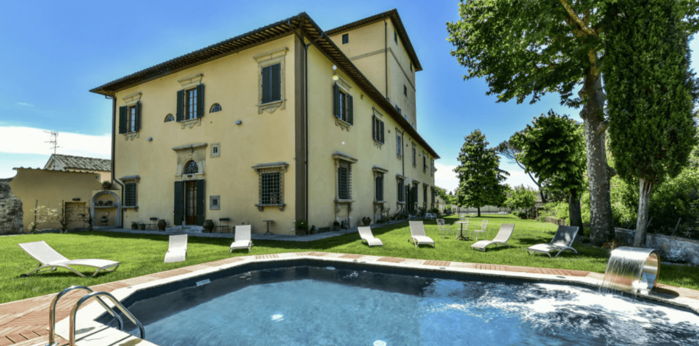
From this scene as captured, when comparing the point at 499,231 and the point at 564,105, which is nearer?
the point at 499,231

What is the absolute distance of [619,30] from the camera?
22.7 ft

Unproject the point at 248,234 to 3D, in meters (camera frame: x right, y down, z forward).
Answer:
(-3.04, 1.84, 8.92)

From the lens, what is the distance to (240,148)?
12570 mm

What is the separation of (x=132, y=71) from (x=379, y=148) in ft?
45.9

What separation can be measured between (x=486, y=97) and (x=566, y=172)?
14.0 ft

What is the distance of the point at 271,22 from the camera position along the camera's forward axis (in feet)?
36.8

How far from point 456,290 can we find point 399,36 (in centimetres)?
2223

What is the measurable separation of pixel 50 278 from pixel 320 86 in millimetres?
10254

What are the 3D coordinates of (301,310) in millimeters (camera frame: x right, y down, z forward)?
(-765, 2185, 4715)

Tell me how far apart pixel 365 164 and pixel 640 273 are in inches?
491

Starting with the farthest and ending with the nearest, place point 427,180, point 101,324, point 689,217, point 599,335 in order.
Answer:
point 427,180 → point 689,217 → point 599,335 → point 101,324

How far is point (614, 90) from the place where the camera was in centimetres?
692

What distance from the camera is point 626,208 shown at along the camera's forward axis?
926 centimetres

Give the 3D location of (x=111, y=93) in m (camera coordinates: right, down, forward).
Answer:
(-13.80, -4.62, 17.25)

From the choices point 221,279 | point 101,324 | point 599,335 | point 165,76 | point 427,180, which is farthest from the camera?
point 427,180

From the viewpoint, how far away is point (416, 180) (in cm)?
2627

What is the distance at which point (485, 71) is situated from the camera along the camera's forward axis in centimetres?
1152

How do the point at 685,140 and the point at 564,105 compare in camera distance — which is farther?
the point at 564,105

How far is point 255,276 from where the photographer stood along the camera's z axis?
6.21m

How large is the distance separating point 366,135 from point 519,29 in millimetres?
9226

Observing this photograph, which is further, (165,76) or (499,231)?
(165,76)

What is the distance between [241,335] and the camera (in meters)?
3.87
